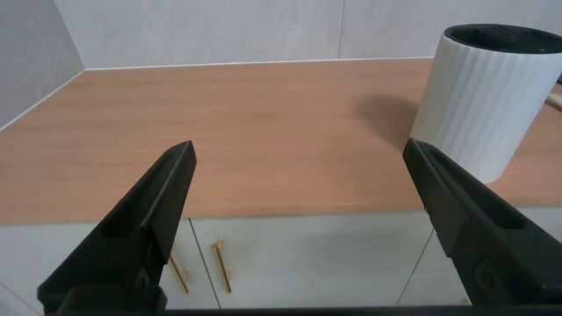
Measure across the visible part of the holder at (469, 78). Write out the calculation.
Real span ~ 15.0 cm
Edges: (434, 58), (534, 116)
Apparent span = sqrt((534 - 434)**2 + (116 - 58)**2) = 116 px
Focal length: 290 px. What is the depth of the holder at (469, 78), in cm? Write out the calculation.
Distance from the camera = focal length * real span / apparent span = 290 * 15.0 / 116 = 37.5 cm
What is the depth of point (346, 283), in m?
0.59
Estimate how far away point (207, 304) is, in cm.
59.6
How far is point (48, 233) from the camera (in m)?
0.41
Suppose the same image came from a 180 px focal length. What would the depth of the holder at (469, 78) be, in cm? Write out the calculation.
Distance from the camera = focal length * real span / apparent span = 180 * 15.0 / 116 = 23.3 cm
